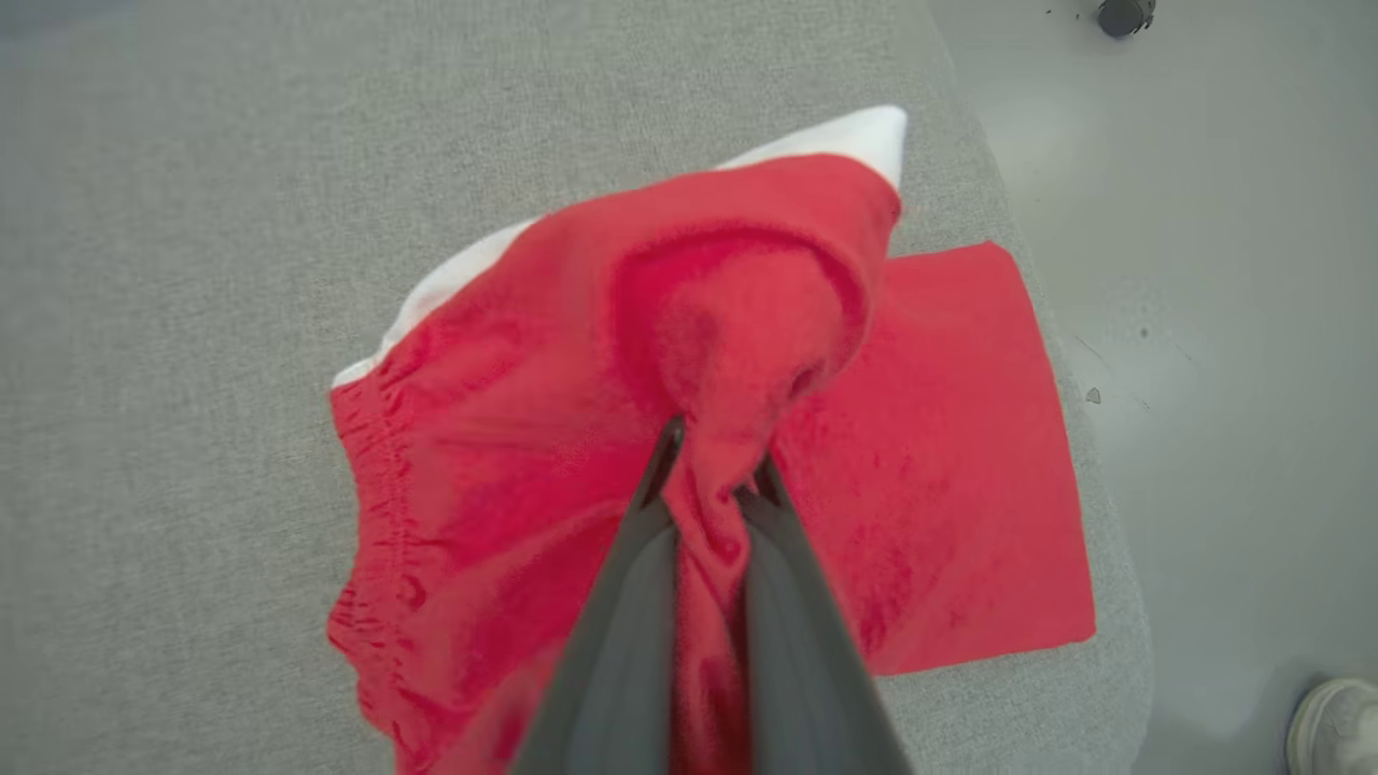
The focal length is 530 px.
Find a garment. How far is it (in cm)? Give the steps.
Location: (883, 402)
Opposite edges: (345, 590), (1047, 361)
Apparent size = √((1047 − 345)² + (590 − 361)²) = 738 px
Physical size ≈ 26.6 cm
Distance = focal length × physical size ÷ apparent size = 530 × 26.6 ÷ 738 = 19.1 cm
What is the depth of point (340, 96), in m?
0.21
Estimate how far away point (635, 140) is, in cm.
21.4
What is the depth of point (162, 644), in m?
0.18
